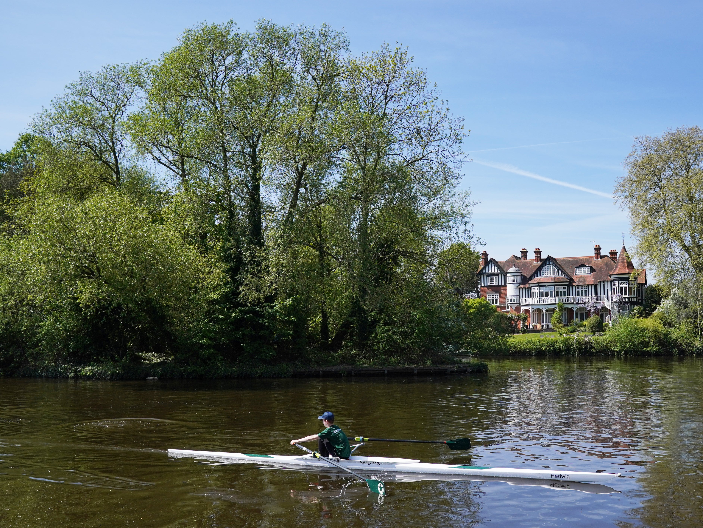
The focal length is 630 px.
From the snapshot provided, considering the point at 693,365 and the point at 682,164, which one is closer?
the point at 693,365

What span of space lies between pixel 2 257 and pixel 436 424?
78.3 feet

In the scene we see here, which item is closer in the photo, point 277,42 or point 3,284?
point 3,284

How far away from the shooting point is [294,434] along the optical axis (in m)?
17.2

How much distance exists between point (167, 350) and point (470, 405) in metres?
18.1

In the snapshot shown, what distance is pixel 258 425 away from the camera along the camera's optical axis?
18713 mm

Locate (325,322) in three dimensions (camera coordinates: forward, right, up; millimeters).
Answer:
(38099, -1551, -3541)

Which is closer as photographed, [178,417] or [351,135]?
[178,417]

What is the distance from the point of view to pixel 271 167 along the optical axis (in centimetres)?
3339

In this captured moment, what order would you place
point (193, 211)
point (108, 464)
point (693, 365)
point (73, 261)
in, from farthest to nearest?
point (693, 365)
point (193, 211)
point (73, 261)
point (108, 464)

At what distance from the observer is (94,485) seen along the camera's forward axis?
12.0m

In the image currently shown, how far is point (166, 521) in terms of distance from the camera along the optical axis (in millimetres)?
9947

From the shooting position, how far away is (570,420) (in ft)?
63.1

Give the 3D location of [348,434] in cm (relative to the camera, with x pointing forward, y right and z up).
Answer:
(1716, -9, -461)

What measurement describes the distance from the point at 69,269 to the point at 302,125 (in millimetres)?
13324

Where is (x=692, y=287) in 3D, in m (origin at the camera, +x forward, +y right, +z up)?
(47.48, 25.66, -1.77)

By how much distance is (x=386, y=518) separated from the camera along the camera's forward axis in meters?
10.2

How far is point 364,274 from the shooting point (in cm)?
3281

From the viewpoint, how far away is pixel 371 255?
34.0 meters

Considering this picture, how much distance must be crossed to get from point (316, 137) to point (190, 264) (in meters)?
9.34

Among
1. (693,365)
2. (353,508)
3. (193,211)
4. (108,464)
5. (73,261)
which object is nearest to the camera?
(353,508)

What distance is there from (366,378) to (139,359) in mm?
12241

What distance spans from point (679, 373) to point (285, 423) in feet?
83.6
